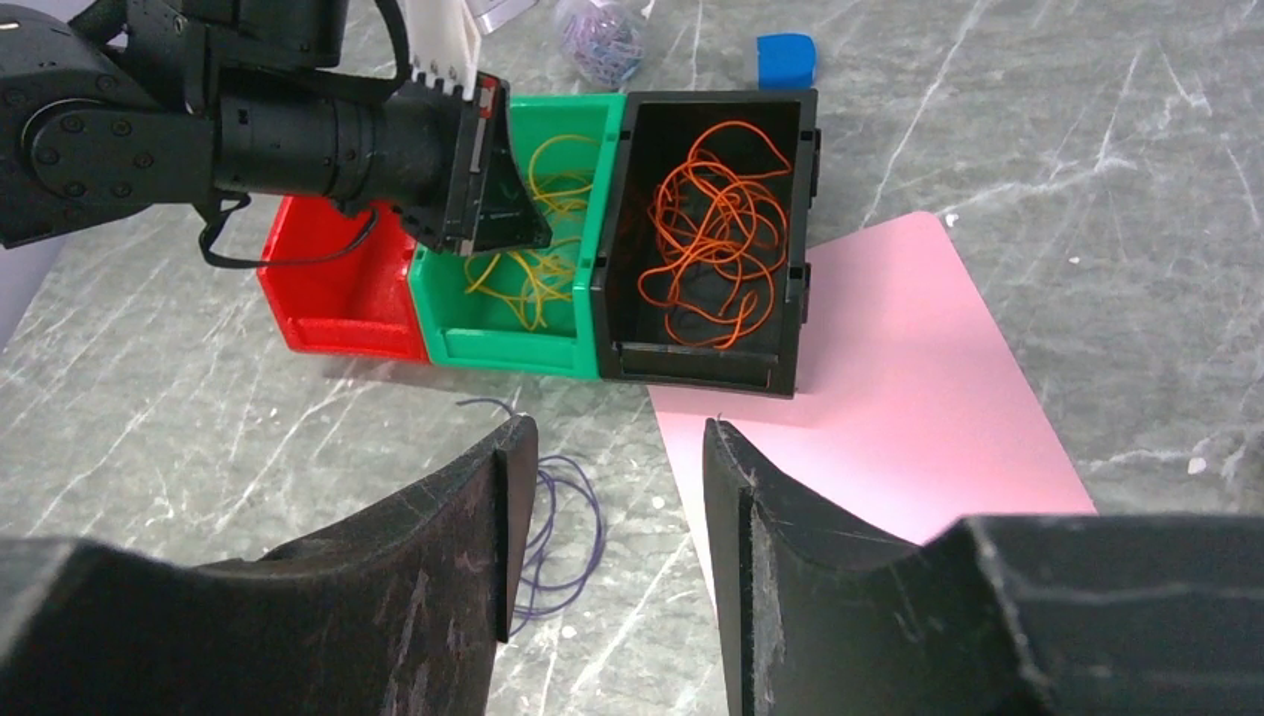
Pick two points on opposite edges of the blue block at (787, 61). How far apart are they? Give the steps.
Real span ≈ 4.3 cm
Opposite edges: (757, 61), (817, 61)
Span in the image = 817 - 757 = 60 px
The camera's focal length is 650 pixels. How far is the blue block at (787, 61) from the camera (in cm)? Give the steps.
Depth = focal length * real span / span in the image = 650 * 4.3 / 60 = 46.6 cm
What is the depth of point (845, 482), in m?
0.385
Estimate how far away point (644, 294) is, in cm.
41.4
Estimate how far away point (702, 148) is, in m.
0.428
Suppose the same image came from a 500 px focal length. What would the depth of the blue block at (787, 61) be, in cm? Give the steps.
Depth = focal length * real span / span in the image = 500 * 4.3 / 60 = 35.8 cm
